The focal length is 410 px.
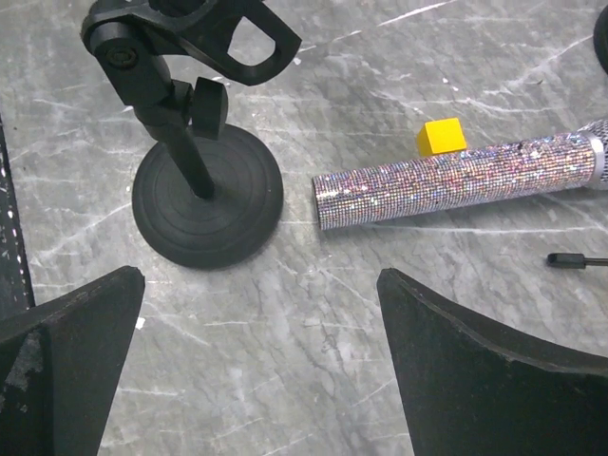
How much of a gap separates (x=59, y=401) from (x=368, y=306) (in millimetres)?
232

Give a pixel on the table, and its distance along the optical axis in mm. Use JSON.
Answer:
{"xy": [290, 380], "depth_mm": 286}

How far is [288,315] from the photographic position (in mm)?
297

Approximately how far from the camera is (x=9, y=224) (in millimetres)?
309

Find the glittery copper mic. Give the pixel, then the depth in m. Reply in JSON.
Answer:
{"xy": [470, 180], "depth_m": 0.282}

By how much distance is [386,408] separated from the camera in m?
0.283

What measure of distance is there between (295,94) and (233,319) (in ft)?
0.612

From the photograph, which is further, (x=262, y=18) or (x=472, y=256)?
(x=472, y=256)

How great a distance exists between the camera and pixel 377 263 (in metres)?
0.307

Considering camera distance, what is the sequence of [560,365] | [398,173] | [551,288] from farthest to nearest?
[551,288]
[398,173]
[560,365]

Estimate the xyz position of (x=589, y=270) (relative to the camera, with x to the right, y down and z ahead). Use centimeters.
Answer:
(20.3, 3.0, 30.8)

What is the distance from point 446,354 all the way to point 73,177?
0.322 meters

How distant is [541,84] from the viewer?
0.343m

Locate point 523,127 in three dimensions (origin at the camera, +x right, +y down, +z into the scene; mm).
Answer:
(171, -79, 334)

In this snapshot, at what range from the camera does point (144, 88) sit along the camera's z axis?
157 mm

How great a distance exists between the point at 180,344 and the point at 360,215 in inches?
6.17

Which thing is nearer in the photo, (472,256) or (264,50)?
(472,256)

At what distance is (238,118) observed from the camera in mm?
333

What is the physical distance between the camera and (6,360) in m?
0.073

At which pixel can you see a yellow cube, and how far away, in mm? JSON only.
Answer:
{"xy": [442, 136], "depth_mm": 304}

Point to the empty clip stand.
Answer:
[195, 142]
